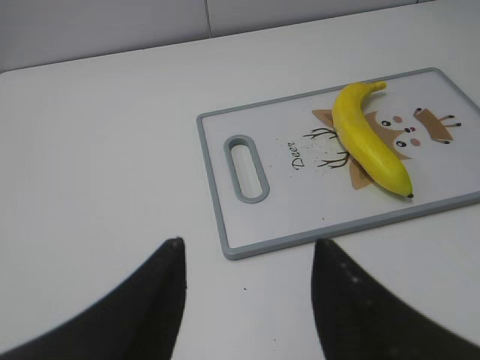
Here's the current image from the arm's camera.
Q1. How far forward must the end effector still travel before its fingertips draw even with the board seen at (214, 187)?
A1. Roughly 29.3 centimeters

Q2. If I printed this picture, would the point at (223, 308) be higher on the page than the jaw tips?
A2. No

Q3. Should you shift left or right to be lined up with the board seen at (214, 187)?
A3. Left

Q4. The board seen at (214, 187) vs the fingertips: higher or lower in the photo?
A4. Higher

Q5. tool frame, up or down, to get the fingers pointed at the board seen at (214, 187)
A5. Down

